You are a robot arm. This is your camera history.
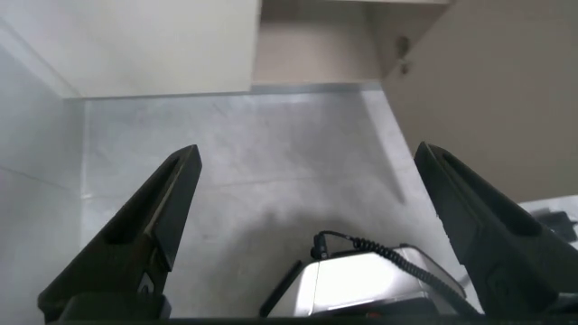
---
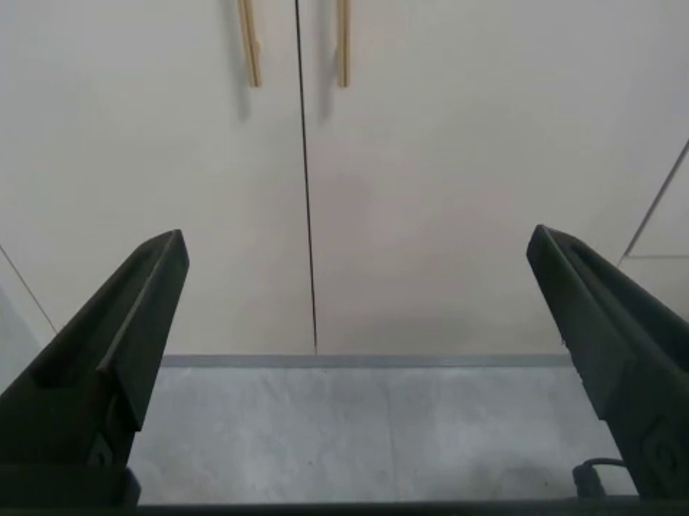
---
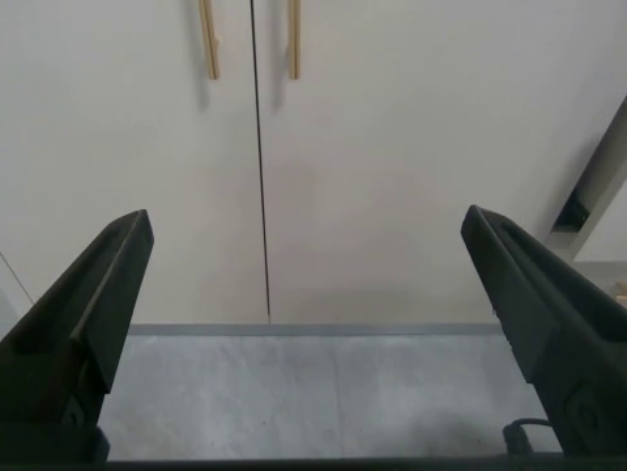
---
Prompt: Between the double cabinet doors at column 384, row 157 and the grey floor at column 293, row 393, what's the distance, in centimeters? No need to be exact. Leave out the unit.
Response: 45

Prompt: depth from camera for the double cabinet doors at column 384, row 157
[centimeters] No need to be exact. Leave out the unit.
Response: 52

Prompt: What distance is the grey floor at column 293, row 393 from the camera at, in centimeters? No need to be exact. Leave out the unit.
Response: 75

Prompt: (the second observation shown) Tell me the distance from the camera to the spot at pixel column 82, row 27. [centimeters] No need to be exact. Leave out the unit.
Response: 40

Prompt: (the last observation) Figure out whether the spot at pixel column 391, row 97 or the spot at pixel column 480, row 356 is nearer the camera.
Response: spot at pixel column 391, row 97

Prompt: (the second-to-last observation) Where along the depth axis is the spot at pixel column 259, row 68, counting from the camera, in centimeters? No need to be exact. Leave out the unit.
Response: 42

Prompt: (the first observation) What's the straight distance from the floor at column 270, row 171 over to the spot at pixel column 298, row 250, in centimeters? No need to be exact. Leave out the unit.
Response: 23

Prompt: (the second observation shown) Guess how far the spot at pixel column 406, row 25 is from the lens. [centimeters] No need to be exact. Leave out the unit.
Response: 41

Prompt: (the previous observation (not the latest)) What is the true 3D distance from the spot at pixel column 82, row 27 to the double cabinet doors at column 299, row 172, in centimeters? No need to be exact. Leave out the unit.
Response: 23

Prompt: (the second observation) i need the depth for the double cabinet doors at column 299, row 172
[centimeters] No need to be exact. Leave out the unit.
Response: 50

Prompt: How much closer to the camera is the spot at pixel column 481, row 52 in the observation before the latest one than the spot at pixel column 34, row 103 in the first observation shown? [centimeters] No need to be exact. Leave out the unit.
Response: 15

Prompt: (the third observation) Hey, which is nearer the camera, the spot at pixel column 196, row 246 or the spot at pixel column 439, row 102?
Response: spot at pixel column 439, row 102

